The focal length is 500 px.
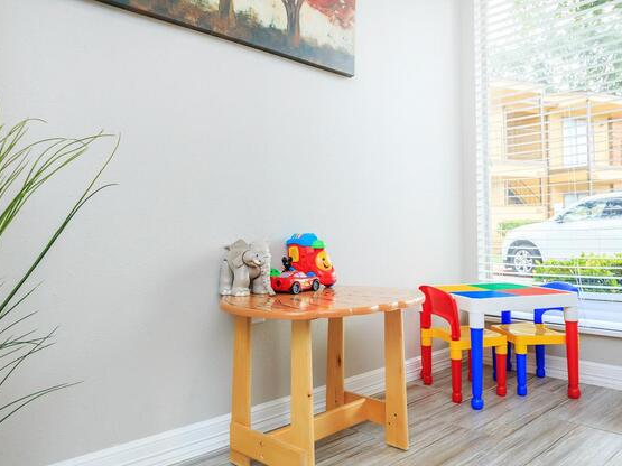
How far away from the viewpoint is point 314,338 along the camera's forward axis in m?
2.08

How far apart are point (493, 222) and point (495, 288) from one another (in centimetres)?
55

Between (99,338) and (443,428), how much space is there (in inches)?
49.7

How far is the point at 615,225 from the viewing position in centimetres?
235

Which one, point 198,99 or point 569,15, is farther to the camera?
point 569,15

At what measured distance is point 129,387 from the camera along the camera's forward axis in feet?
5.16

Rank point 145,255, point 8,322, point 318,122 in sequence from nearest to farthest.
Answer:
point 8,322, point 145,255, point 318,122

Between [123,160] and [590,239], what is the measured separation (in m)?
2.15

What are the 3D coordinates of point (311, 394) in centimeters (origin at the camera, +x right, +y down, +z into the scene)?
(0, 47, 146)

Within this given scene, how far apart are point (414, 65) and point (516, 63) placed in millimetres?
622

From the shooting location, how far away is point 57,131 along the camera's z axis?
1.45 metres

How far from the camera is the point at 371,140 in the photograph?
2.35 metres

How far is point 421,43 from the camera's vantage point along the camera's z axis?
8.67ft

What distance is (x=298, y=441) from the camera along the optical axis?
4.78 ft

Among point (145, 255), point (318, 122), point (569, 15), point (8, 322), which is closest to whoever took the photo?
point (8, 322)

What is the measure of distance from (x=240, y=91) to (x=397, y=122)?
0.93 meters

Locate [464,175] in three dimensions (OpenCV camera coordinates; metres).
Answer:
(0.90, -0.34, 2.91)

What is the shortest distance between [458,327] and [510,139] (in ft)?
4.01

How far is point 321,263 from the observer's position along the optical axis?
1.90 meters

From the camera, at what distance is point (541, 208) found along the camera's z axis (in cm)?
264

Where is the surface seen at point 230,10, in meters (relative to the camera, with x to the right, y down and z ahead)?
(-0.29, -0.79, 1.80)

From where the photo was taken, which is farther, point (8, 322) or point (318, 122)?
point (318, 122)

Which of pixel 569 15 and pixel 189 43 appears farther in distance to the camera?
pixel 569 15
